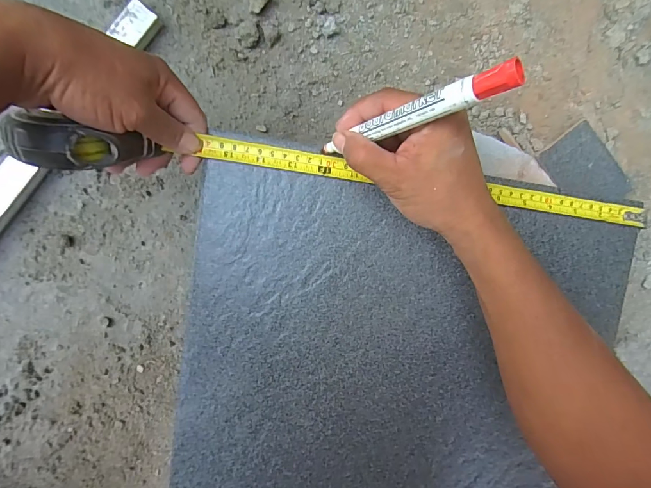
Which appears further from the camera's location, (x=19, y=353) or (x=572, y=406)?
(x=19, y=353)

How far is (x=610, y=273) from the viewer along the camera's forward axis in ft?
1.10

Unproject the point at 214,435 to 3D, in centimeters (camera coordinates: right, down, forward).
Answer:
(-9.4, 16.4, 33.0)

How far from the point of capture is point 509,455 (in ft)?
1.14

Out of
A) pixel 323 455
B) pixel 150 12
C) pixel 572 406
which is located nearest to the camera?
pixel 572 406

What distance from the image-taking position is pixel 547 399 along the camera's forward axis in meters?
0.25

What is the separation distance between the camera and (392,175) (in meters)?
0.25

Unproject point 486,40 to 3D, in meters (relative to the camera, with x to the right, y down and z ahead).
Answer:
(0.180, -0.228, 0.402)

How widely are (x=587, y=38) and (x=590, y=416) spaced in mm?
408

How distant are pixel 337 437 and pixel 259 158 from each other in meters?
0.25

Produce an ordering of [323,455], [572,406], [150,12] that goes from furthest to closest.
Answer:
[150,12], [323,455], [572,406]

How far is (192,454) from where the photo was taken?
33.1 cm

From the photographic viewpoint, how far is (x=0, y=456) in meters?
0.41

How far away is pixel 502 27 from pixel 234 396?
0.47 meters

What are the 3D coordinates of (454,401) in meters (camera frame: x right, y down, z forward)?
(0.121, 0.147, 0.338)

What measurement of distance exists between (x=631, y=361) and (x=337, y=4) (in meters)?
0.53

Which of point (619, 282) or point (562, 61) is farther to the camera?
point (562, 61)

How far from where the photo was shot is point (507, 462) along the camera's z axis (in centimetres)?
34.8

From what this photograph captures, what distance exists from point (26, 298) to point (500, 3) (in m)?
0.59

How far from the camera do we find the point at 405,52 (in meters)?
0.40

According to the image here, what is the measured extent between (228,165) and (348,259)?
0.12 metres

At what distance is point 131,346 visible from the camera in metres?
0.41
